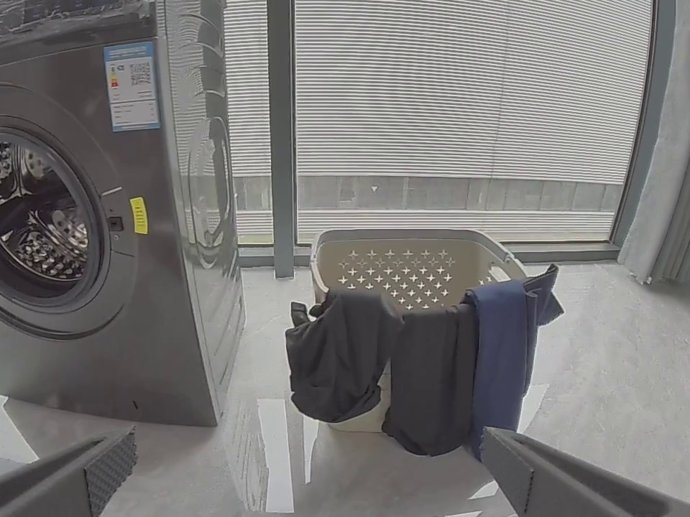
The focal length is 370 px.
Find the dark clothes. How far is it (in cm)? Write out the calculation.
Position in the image: (385, 355)
Edges: (285, 336), (385, 368)
Size in pixels = sqrt((385 - 285)^2 + (368 - 336)^2) = 105 px
True size: about 16.3 cm
Depth = focal length * true size / size in pixels = 370 * 16.3 / 105 = 57.4 cm
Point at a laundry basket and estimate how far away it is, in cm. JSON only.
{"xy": [414, 269], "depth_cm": 80.0}
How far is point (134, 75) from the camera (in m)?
0.417
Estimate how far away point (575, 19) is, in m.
1.023
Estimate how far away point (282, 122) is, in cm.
105.7
